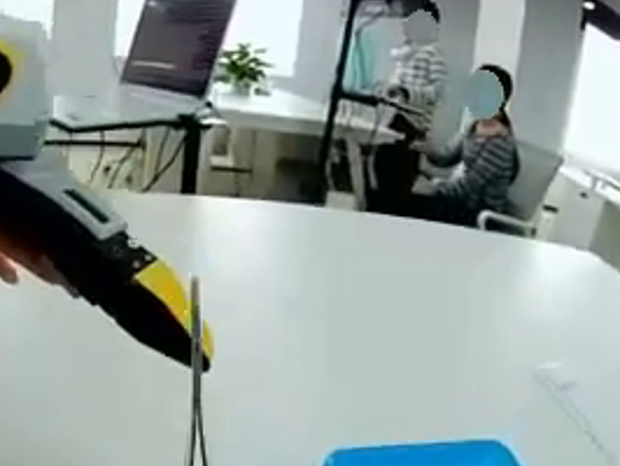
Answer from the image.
So which is further, the point at [290, 215] or the point at [220, 464]?
point at [290, 215]
checking depth order, the point at [306, 10] or the point at [322, 157] nearer the camera?
point at [322, 157]
Give me the direct distance from the point at [322, 157] to the point at [306, 10]. Give it in centimeters. Digits only.
272.1
Farther one, the point at [320, 257] or the point at [43, 194]?
point at [320, 257]
the depth at the point at [509, 259] (centimeters)? Digits only.
81.1
